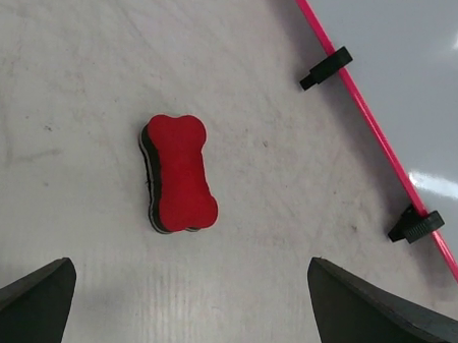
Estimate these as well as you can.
In the photo, the whiteboard at (437,72) is found to the right of the gripper.
The side offset from the fingertips to the eraser at (178,172) works out to 0.8 cm to the left.
Along where the gripper points, the separation between its tips and the whiteboard at (437,72) is 19.4 cm.
